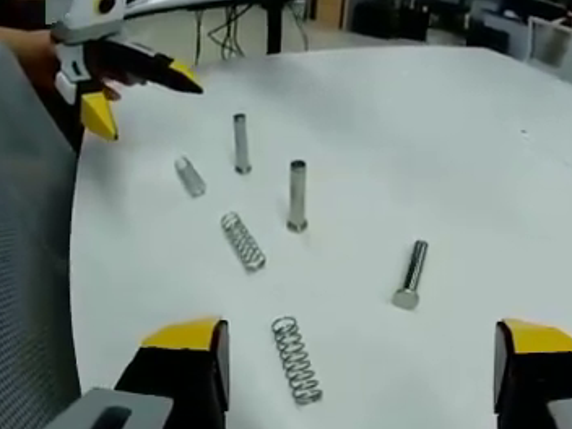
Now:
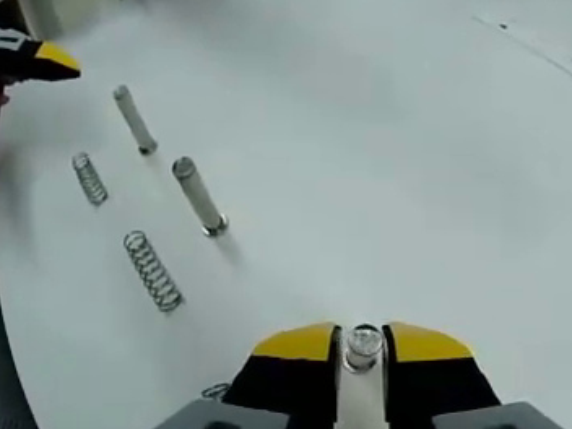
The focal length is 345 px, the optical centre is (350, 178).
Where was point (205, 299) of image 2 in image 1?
[284, 269]
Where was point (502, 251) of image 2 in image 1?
[511, 270]
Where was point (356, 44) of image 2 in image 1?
[408, 132]
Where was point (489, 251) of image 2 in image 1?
[502, 269]
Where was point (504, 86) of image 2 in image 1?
[519, 172]
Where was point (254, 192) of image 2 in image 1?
[330, 210]
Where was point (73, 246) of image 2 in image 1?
[166, 218]
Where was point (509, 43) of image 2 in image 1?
[527, 144]
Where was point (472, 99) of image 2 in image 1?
[493, 178]
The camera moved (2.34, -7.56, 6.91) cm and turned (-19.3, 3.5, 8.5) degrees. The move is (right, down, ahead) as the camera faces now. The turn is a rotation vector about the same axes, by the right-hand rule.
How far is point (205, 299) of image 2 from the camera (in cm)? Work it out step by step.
Same point in image 1: (284, 269)
Lens distortion: too large to triangulate
Depth ≈ 16.8 cm
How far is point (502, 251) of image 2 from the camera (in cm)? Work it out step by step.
Same point in image 1: (511, 270)
Lens distortion: too large to triangulate
Depth ≈ 19.2 cm
